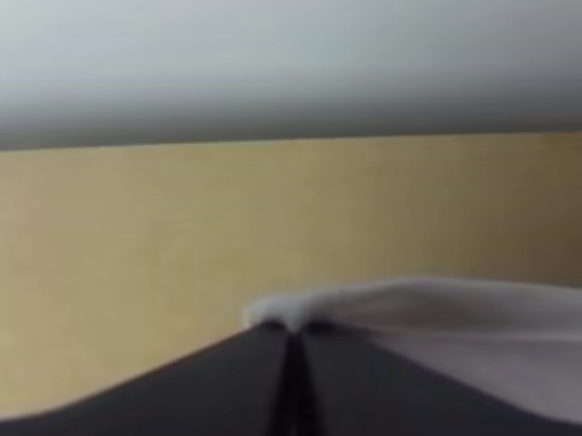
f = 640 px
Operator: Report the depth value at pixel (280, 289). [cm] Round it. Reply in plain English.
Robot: Looking through the camera, pixel (280, 289) is about 31 cm away.
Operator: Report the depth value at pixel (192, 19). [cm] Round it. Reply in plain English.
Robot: Looking through the camera, pixel (192, 19) is about 43 cm away.
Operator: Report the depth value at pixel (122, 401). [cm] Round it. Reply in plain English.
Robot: Looking through the camera, pixel (122, 401) is about 6 cm away.
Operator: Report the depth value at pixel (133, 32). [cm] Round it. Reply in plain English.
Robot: Looking through the camera, pixel (133, 32) is about 42 cm away.
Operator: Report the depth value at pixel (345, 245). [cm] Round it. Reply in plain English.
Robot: Looking through the camera, pixel (345, 245) is about 34 cm away.
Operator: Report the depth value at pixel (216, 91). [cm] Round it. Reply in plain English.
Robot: Looking through the camera, pixel (216, 91) is about 47 cm away.
